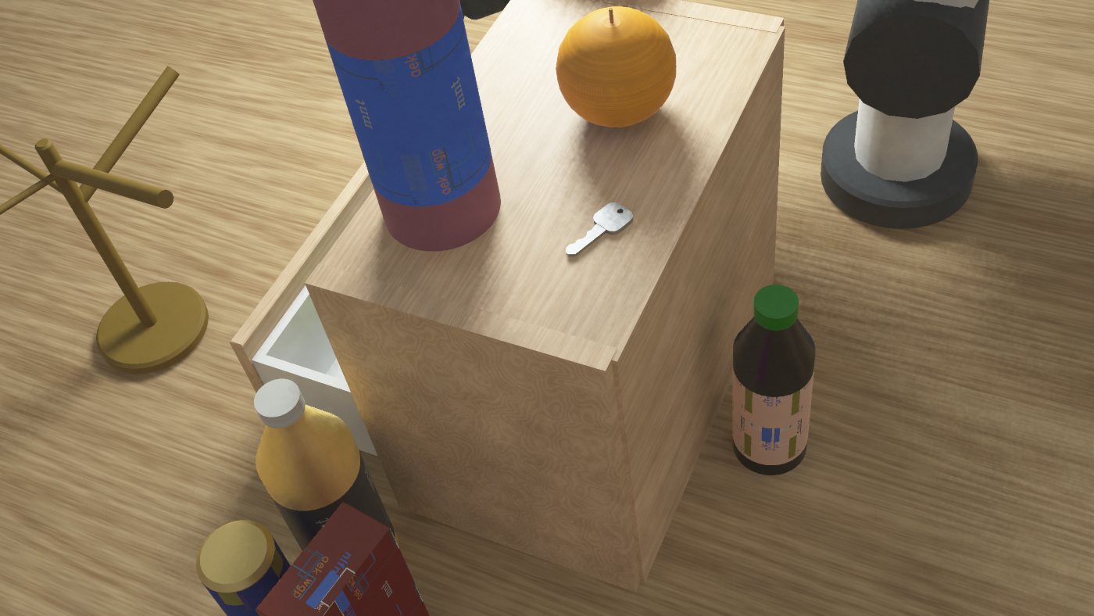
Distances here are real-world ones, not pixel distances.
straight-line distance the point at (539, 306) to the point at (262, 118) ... 0.678 meters
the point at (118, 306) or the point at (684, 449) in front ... the point at (684, 449)
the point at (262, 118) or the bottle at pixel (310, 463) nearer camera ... the bottle at pixel (310, 463)
